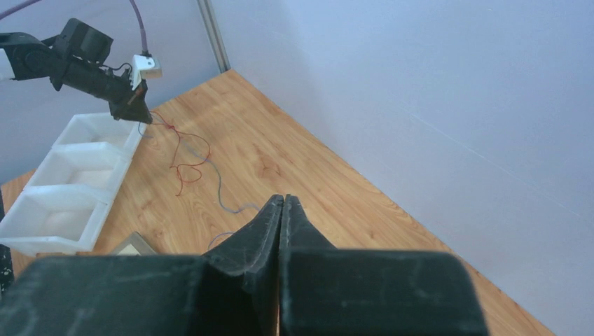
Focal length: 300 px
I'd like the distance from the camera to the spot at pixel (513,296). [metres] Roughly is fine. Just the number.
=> 0.49
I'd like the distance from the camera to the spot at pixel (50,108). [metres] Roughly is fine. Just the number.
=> 0.78
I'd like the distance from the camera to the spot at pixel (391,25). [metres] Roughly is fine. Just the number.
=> 0.40
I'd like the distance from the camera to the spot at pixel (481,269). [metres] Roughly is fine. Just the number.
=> 0.52
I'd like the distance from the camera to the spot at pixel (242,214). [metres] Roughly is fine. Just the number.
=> 0.65
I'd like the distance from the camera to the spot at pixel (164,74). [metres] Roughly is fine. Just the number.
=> 0.91
